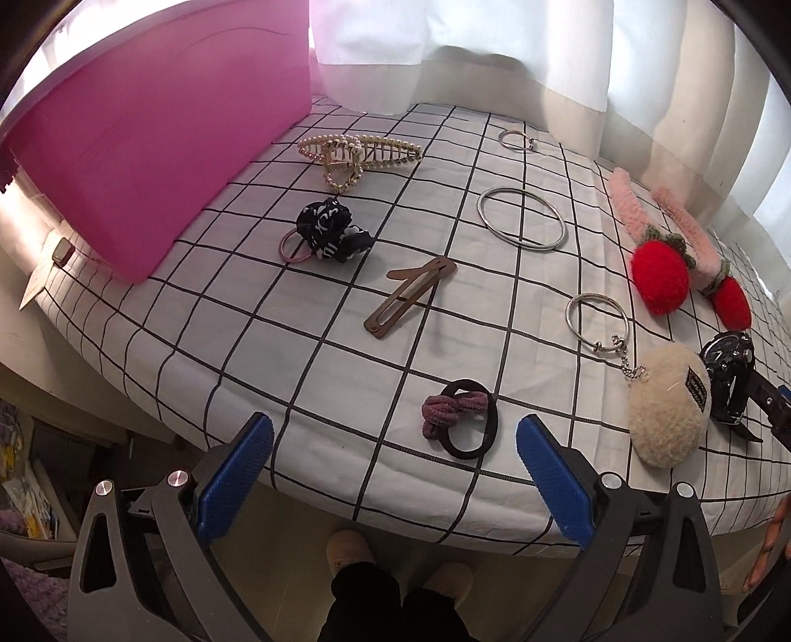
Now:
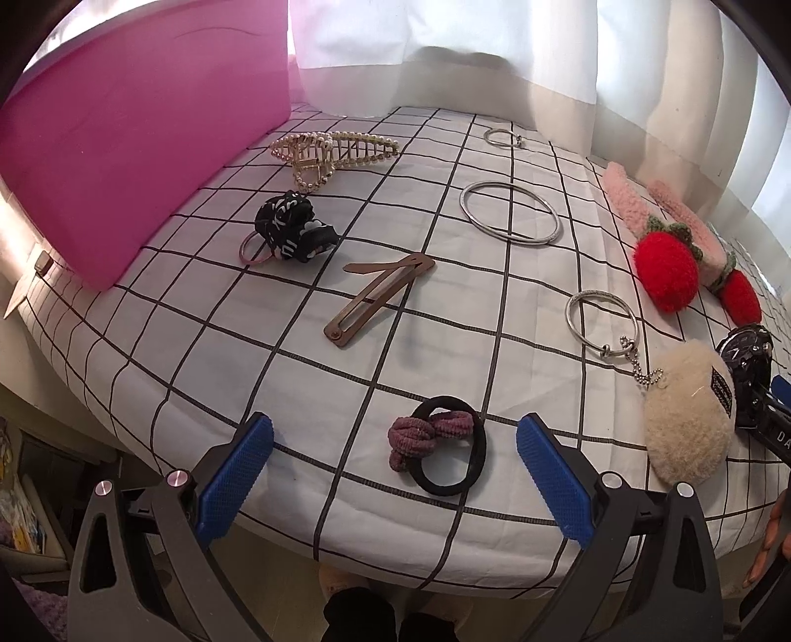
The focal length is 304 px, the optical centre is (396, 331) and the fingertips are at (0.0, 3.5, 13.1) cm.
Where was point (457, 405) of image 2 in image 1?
[475, 386]
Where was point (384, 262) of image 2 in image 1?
[416, 267]
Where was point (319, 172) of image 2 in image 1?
[348, 175]
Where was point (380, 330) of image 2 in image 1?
[412, 325]
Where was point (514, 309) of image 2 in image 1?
[522, 308]
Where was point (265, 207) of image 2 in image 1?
[306, 212]
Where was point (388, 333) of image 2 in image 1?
[418, 327]
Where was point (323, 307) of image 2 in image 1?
[361, 303]
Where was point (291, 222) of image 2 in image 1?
[332, 228]
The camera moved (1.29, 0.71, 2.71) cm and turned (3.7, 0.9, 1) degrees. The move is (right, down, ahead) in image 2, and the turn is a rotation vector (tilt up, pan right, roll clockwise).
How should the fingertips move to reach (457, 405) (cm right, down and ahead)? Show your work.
Match in image 1: (475, 386)
Lens distortion: too large to triangulate
Depth by eye ~ 11.2 cm
Right of the camera = (x - centre x) * depth / focal length = (457 - 396) * 11.2 / 304 = 2.2 cm
Down from the camera = (y - centre y) * depth / focal length = (405 - 331) * 11.2 / 304 = 2.7 cm
From the fingertips = (right, down, depth) - fingertips = (2.2, 2.7, 11.2) - (0.0, 3.5, 13.1) = (2.2, -0.8, -1.9) cm
Would the fingertips close on that exact spot? maybe
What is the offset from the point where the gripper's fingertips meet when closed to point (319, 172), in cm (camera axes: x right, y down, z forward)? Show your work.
Match in image 1: (348, 175)
Lens distortion: too large to triangulate
Depth by eye ~ 19.3 cm
Right of the camera ~ -5.6 cm
Down from the camera ~ -11.5 cm
From the fingertips = (right, down, depth) - fingertips = (-5.6, -11.5, 19.3) - (0.0, 3.5, 13.1) = (-5.6, -15.0, 6.2) cm
Would the fingertips close on that exact spot? no
